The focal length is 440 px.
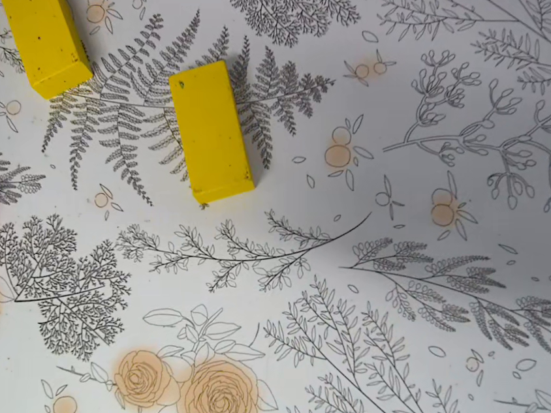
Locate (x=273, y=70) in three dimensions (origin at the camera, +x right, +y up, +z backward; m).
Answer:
(-0.002, 0.065, -0.245)

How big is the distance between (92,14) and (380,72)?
0.533 ft

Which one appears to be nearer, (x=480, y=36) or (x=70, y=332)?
(x=70, y=332)

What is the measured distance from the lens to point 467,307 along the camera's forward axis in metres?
0.21

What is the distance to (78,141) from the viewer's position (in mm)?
242

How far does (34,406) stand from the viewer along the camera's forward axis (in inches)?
8.23

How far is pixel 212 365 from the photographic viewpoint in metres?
0.21

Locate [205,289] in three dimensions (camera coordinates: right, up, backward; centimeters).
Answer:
(-3.6, -4.0, -21.9)

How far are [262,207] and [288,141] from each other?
3.4 centimetres

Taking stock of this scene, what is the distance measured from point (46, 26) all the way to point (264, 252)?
0.528 ft

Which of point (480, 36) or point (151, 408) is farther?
point (480, 36)

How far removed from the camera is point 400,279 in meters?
0.22

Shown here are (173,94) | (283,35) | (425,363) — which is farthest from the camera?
(283,35)

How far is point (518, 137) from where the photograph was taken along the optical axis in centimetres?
23.0

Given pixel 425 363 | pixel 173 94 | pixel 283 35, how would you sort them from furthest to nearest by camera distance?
1. pixel 283 35
2. pixel 173 94
3. pixel 425 363

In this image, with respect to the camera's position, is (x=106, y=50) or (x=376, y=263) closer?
(x=376, y=263)

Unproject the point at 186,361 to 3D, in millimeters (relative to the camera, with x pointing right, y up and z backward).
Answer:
(-45, -74, -211)

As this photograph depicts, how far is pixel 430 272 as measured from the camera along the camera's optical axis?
21.6 centimetres

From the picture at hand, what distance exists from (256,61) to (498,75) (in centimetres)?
12.2

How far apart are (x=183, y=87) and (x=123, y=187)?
0.06 metres

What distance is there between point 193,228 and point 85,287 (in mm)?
65

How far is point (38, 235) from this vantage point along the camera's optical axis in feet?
0.76

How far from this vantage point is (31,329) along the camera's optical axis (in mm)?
219
